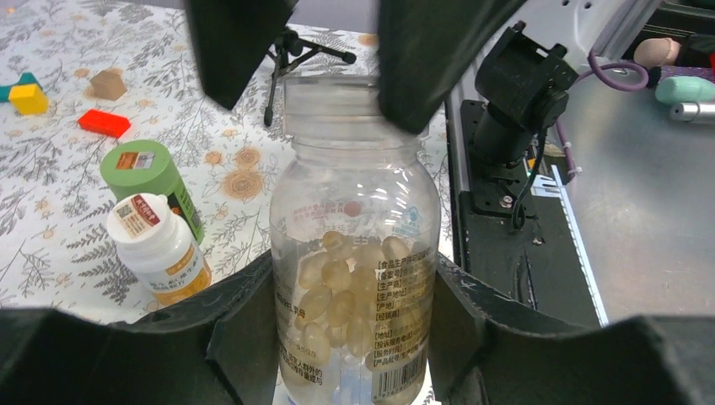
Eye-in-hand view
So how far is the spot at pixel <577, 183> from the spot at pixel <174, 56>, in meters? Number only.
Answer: 0.595
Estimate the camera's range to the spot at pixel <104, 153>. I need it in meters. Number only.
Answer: 0.418
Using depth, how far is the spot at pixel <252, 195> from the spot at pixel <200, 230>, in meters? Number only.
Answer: 0.070
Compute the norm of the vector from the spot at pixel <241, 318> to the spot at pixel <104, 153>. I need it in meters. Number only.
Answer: 0.438
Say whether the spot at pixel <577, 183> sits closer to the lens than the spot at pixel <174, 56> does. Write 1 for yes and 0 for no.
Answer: 1
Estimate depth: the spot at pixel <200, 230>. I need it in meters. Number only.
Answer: 0.351
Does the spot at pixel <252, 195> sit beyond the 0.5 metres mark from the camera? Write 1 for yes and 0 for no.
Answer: 0
